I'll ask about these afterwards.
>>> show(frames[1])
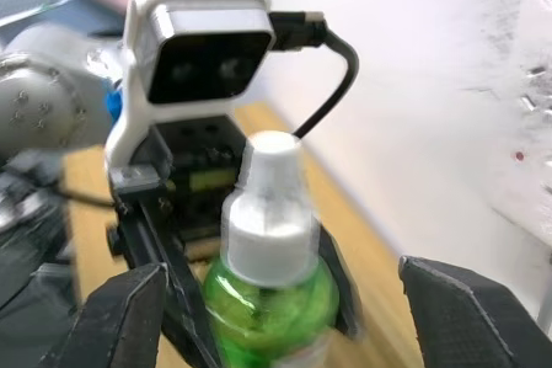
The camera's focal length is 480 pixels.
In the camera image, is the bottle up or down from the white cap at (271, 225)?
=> Down
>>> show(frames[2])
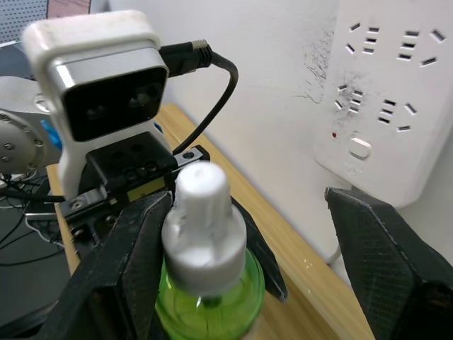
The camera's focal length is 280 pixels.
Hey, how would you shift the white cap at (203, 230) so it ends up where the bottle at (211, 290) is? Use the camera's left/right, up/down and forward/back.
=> 0.1 in right, 0.8 in down and 0.2 in forward
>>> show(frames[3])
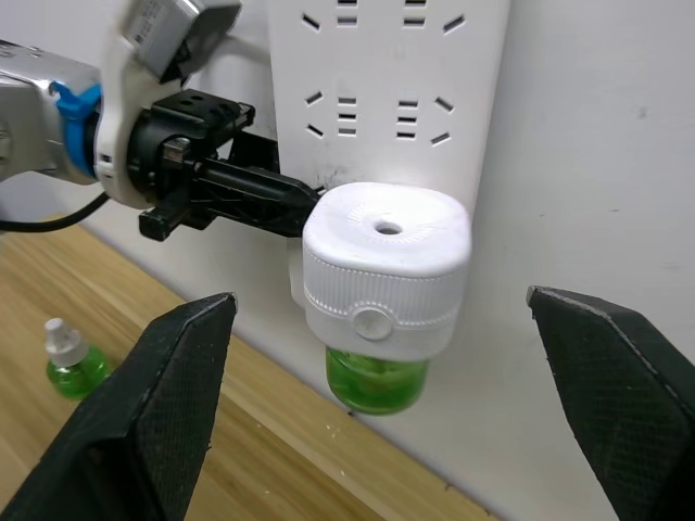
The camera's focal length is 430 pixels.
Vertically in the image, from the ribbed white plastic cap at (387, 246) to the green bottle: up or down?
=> Down
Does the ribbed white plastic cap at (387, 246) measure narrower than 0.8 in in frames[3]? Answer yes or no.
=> No
